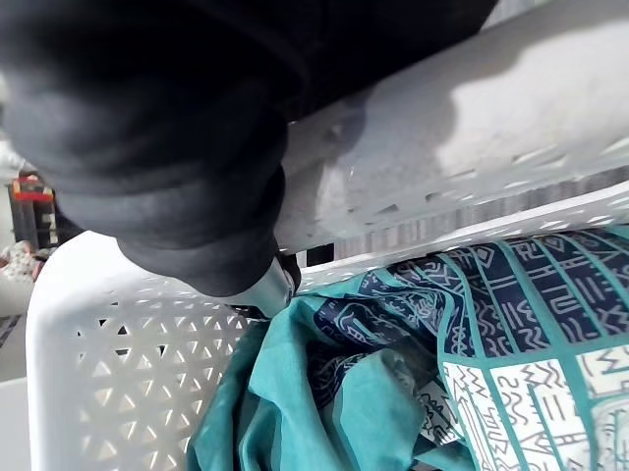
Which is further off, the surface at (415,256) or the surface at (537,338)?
The surface at (415,256)

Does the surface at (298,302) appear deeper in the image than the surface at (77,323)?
Yes

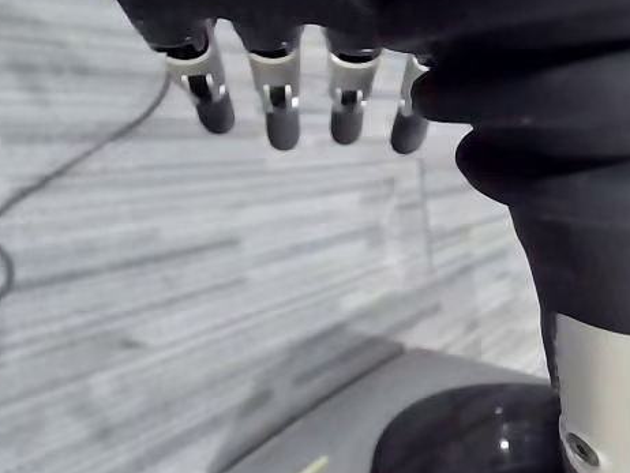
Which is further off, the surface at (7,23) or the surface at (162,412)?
The surface at (162,412)

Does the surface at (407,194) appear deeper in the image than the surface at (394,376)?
Yes

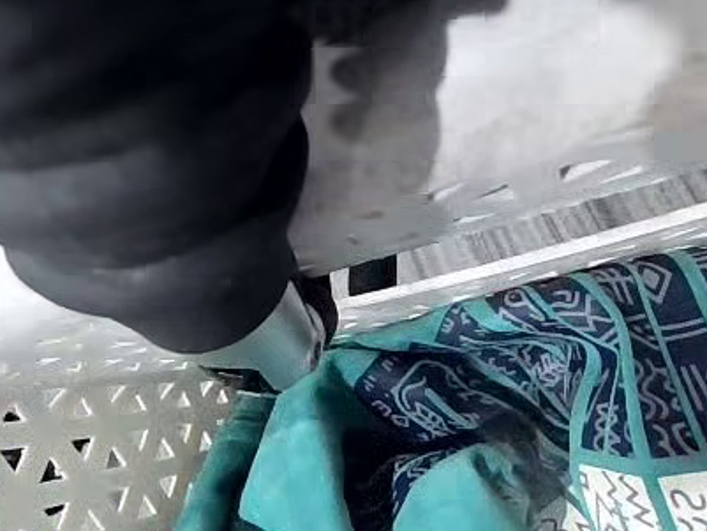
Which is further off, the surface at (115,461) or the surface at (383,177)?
The surface at (115,461)

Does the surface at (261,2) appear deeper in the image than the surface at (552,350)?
No

